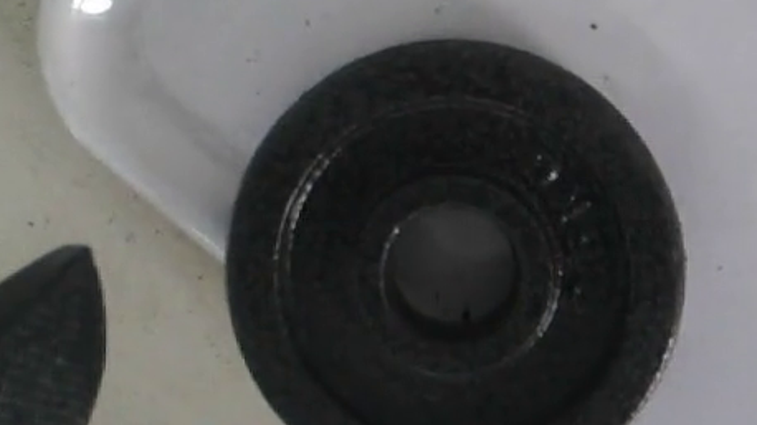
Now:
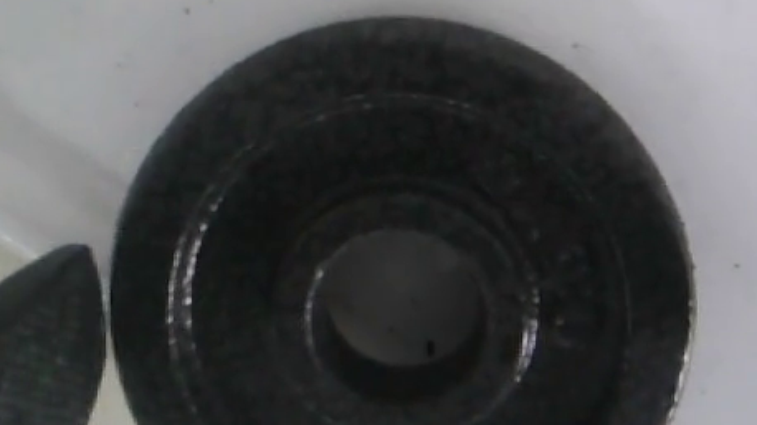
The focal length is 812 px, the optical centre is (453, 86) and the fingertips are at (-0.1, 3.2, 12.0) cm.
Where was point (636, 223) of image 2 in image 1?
[644, 216]
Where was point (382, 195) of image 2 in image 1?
[450, 176]
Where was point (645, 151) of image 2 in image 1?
[655, 162]
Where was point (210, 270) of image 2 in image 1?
[309, 222]
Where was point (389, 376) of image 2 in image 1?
[437, 326]
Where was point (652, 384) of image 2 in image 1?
[645, 347]
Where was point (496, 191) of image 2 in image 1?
[537, 182]
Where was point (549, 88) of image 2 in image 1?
[586, 104]
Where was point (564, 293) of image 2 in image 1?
[582, 269]
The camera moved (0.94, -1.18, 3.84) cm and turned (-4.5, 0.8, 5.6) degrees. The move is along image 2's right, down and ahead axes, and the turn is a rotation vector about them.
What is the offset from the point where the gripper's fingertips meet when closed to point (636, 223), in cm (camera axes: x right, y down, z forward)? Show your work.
Match in image 1: (644, 216)
Lens distortion: small
Without the rotation = (644, 216) rotated by (4.5, -0.8, -5.6) degrees = (639, 133)
Disparity in y = 133 - 223 = -90 px
Pixels from centre = 133 - 86 = 47 px
Depth = (focal length * move down - pixels from centre * move ahead) / disparity = (812 * (-1.18) - 47 * 3.84) / (-90) = (-958.16 - 180.48) / (-90) = -1138.64 / (-90) = 12.7 cm
Right of the camera = (x - centre x) * depth / focal length = (636 - 453) * 12.7 / 812 = 2.9 cm
Down from the camera = (y - centre y) * depth / focal length = (223 - 86) * 12.7 / 812 = 2.1 cm
Offset = (right, down, depth) - fingertips = (2.9, 2.1, 12.7) - (-0.1, 3.2, 12.0) = (3.0, -1.1, 0.7) cm
If I closed now, would that point be between the fingertips? maybe
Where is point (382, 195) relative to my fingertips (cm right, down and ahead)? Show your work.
Match in image 1: (450, 176)
Lens distortion: small
Without the rotation = (450, 176) rotated by (4.5, -0.8, -5.6) degrees = (444, 112)
Disparity in y = 112 - 195 = -83 px
Pixels from centre = 112 - 86 = 26 px
Depth = (focal length * move down - pixels from centre * move ahead) / disparity = (812 * (-1.18) - 26 * 3.84) / (-83) = (-958.16 - 99.84) / (-83) = -1058 / (-83) = 12.7 cm
Right of the camera = (x - centre x) * depth / focal length = (382 - 453) * 12.7 / 812 = -1.1 cm
Down from the camera = (y - centre y) * depth / focal length = (195 - 86) * 12.7 / 812 = 1.7 cm
Offset = (right, down, depth) - fingertips = (-1.1, 1.7, 12.7) - (-0.1, 3.2, 12.0) = (-1.0, -1.5, 0.7) cm
If I closed now, would that point be between the fingertips? maybe
